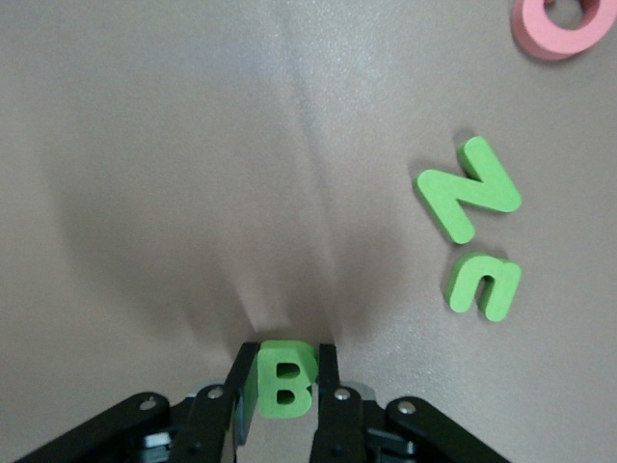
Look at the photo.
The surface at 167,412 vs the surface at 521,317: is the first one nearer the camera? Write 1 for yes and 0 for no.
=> 1
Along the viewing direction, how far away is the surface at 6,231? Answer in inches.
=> 6 inches
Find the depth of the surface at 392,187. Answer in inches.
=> 6 inches
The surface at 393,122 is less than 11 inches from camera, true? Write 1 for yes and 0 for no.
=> 1
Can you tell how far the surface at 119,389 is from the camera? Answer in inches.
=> 6 inches
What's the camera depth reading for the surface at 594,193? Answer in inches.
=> 6 inches
